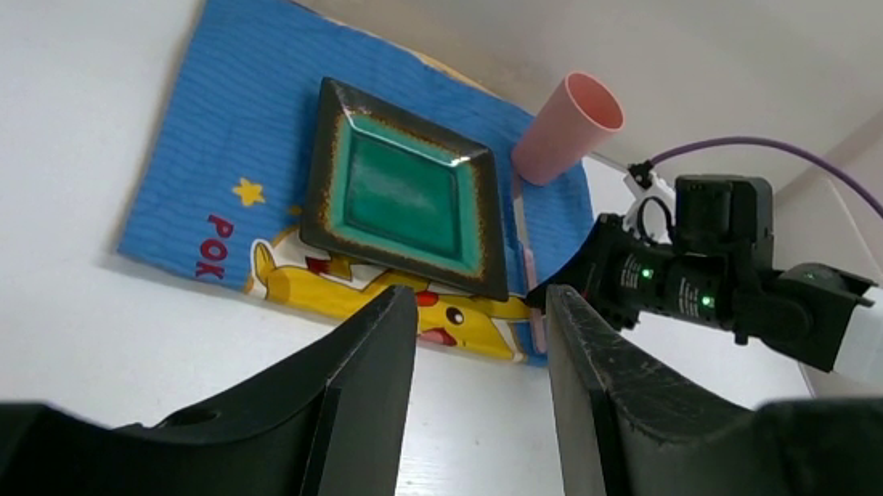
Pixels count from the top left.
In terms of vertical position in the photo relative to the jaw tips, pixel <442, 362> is further down.
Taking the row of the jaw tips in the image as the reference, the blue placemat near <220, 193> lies above it.
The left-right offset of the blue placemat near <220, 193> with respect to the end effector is 0.22 meters left.
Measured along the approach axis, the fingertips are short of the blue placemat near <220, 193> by 0.25 meters.
